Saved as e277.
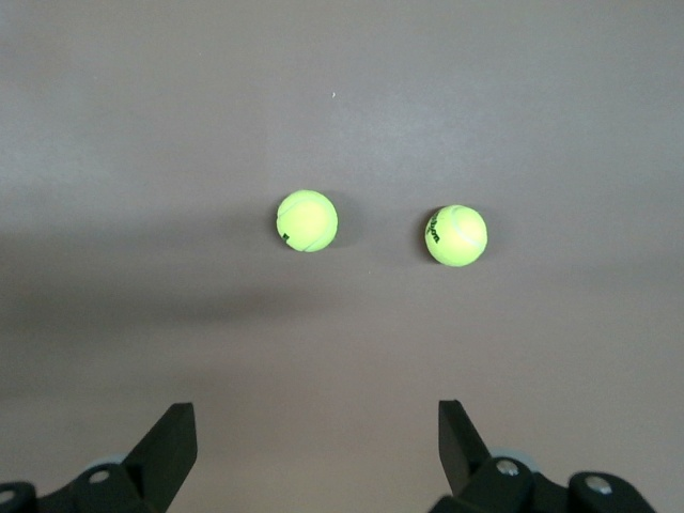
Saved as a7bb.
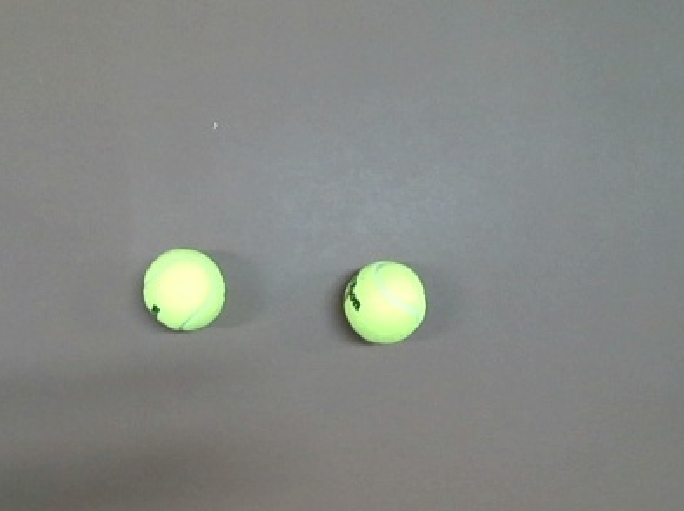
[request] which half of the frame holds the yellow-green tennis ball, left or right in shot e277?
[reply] Right
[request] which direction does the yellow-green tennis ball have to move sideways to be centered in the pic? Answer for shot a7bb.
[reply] Right
